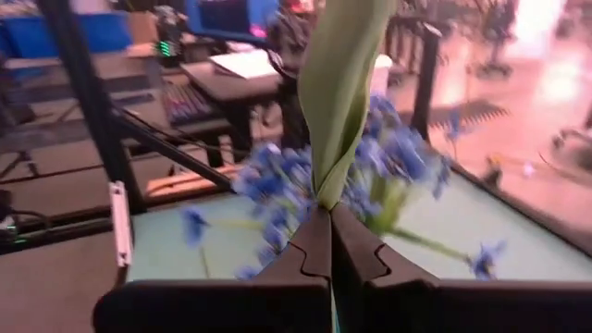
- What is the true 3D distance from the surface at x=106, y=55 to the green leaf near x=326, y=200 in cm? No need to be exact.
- They're about 208 cm apart.
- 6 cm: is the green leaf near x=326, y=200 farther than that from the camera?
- yes
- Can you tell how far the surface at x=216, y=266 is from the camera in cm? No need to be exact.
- Approximately 50 cm.
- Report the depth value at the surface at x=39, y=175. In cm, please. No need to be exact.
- The surface at x=39, y=175 sits about 235 cm away.
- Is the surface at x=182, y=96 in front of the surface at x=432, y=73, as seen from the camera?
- yes
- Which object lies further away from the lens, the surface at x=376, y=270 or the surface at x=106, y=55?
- The surface at x=106, y=55 is deeper.
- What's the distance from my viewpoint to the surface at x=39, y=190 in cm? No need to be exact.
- It's 218 cm away.
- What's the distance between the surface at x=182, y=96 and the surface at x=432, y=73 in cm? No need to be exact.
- Around 202 cm.
